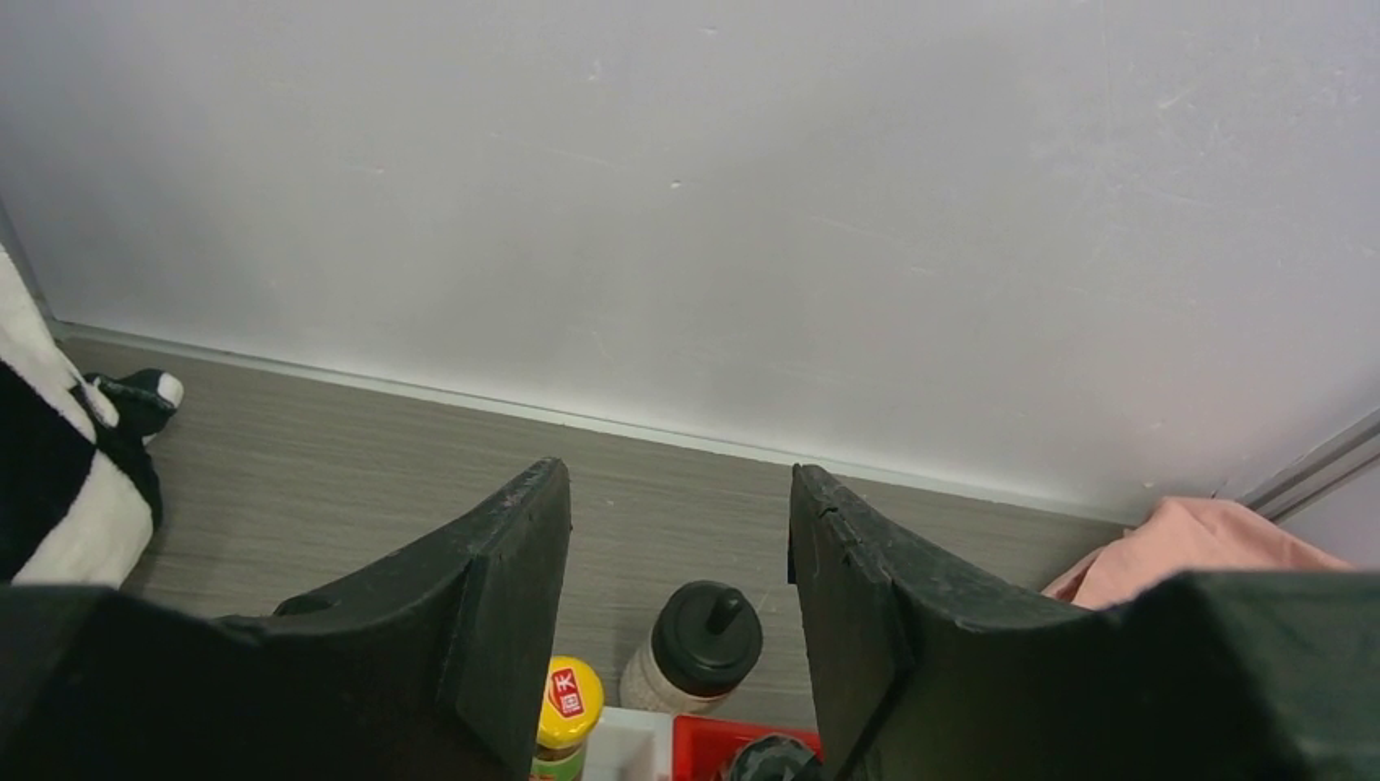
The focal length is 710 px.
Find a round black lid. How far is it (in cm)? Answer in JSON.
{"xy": [707, 633], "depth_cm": 39.7}
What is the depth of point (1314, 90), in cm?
43.8
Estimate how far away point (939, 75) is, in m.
0.427
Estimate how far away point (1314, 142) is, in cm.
46.2
